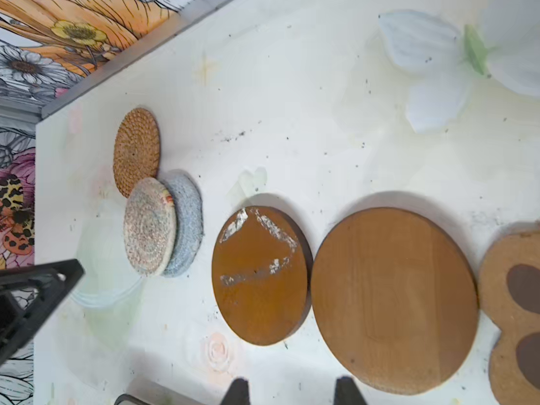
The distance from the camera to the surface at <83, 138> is 54.3 cm.
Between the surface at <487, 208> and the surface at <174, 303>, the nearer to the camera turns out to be the surface at <487, 208>.
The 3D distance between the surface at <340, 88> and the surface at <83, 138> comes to 45.7 cm.
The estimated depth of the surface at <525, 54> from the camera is 17.2 cm.
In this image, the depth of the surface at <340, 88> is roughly 24.6 cm.
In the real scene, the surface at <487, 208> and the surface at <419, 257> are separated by 4.6 cm, point to point.
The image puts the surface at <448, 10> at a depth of 19.8 cm.
